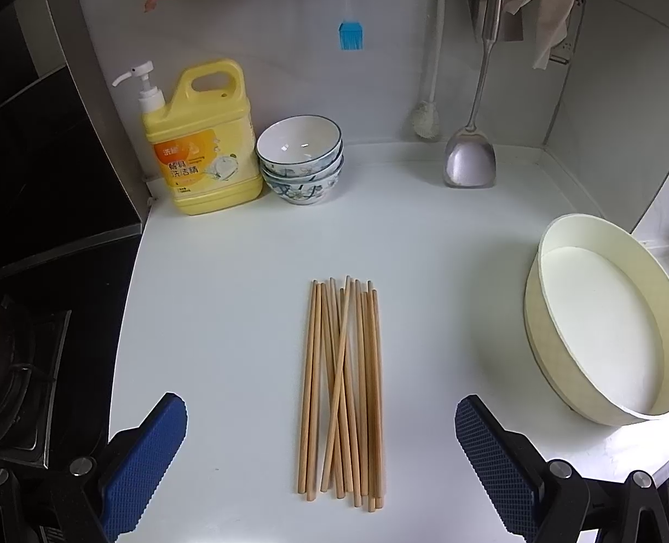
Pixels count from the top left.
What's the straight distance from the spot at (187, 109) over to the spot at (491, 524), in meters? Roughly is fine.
0.57
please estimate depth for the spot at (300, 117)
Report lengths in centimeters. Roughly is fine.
46
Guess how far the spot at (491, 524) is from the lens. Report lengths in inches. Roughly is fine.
9
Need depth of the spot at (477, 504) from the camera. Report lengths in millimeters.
242
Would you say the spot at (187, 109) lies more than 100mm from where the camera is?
Yes.
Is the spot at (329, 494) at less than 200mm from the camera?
No.
